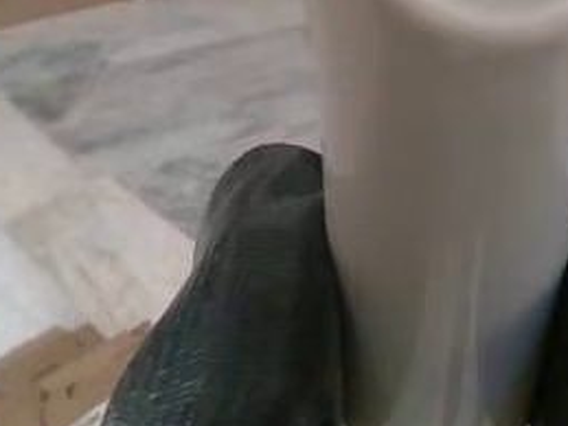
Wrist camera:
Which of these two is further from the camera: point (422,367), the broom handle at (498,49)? Probably point (422,367).
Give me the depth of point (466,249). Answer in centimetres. The camera is 6.7 centimetres from point (466,249).
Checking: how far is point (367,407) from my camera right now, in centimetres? Somewhere near 8.6 centimetres.
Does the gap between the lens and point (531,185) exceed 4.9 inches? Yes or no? no
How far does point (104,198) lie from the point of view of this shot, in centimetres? Its depth is about 127.2 centimetres.
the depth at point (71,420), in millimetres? Close to 956 millimetres.
